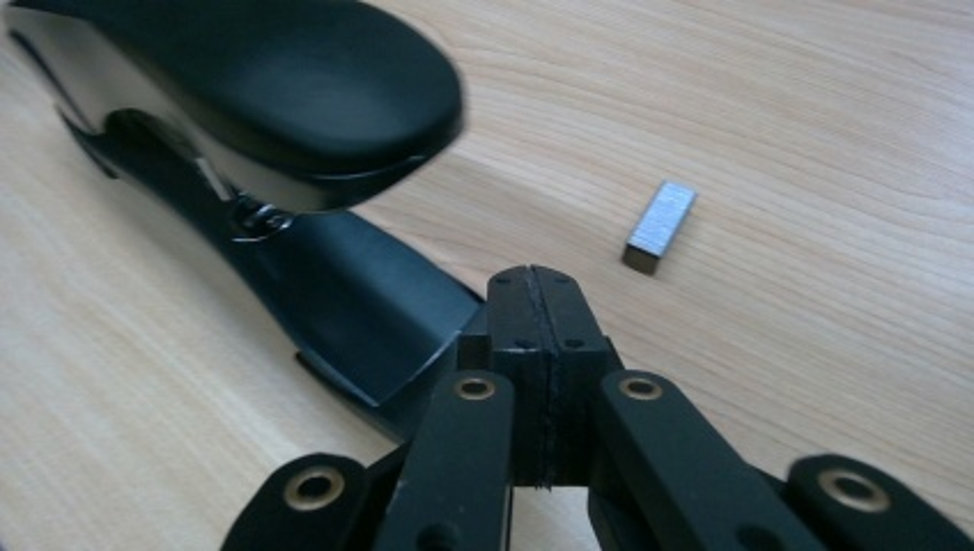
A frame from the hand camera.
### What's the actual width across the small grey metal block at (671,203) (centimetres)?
1.2 centimetres

